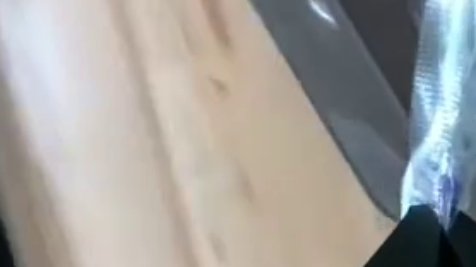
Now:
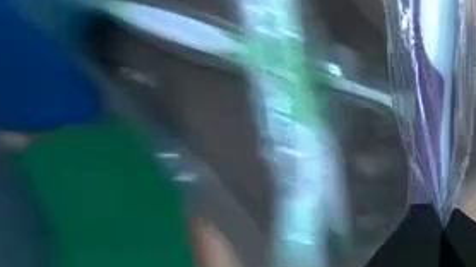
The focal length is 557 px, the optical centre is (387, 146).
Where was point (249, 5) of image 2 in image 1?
out of view
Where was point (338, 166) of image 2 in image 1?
out of view
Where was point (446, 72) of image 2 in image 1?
moved
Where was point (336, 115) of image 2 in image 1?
out of view
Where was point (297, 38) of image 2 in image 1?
out of view
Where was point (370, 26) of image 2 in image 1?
out of view
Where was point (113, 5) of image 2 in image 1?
out of view
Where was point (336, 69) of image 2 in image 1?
out of view
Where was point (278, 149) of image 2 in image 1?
out of view
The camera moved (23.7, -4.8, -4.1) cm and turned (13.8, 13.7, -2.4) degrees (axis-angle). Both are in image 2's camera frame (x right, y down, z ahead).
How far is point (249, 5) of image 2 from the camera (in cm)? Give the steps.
Same point in image 1: out of view, so can't triangulate
Depth ≈ 27.8 cm
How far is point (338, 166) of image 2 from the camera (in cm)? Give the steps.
Same point in image 1: out of view, so can't triangulate
Depth ≈ 27.8 cm
